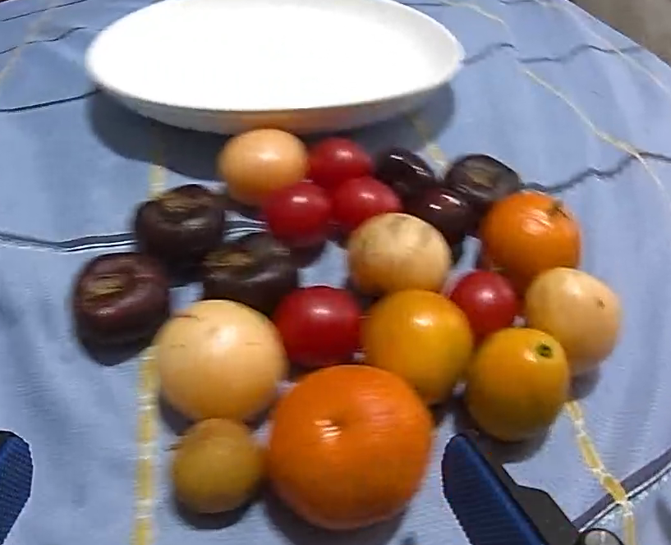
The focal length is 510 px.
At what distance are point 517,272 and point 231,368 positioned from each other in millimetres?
120

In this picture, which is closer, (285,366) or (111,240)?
(285,366)

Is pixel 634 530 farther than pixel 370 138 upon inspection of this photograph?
No

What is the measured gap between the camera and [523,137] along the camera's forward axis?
303 mm

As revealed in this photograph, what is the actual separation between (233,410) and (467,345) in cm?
7.8

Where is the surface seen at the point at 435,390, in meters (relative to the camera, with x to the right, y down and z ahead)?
(0.032, 0.035, 0.151)

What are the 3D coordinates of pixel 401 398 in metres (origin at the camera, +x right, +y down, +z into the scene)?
(0.018, 0.033, 0.132)

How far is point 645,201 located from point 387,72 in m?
0.196

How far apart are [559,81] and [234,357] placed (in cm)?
37.7

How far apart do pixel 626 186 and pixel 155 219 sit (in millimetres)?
273

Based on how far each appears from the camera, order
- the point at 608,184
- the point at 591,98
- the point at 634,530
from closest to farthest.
the point at 634,530 < the point at 608,184 < the point at 591,98

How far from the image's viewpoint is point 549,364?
0.148 meters

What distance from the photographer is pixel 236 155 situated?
0.231 m

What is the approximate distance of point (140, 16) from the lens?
34.8 cm

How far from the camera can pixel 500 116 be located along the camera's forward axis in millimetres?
319

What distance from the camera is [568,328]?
16.5 cm

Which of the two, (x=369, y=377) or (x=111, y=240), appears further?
(x=111, y=240)

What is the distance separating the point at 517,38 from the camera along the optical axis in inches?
17.54

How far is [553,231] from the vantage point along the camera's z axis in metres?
0.193

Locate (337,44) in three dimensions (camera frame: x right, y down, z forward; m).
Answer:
(0.007, -0.180, 0.375)

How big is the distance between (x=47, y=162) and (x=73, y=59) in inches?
6.86

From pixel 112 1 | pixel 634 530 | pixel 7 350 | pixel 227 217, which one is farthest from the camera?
pixel 112 1

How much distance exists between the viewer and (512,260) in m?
0.197
